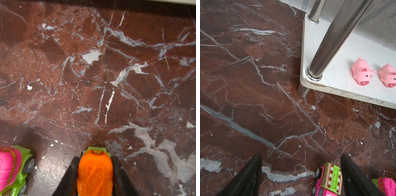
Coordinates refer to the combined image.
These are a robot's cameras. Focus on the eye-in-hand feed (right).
The camera sees the pink car at (328, 180) at a depth of 15.1 centimetres.
Aligning the claw with the pink car at (328, 180) in the end effector's frame takes 3.7 centimetres to the right and 7.4 centimetres down.
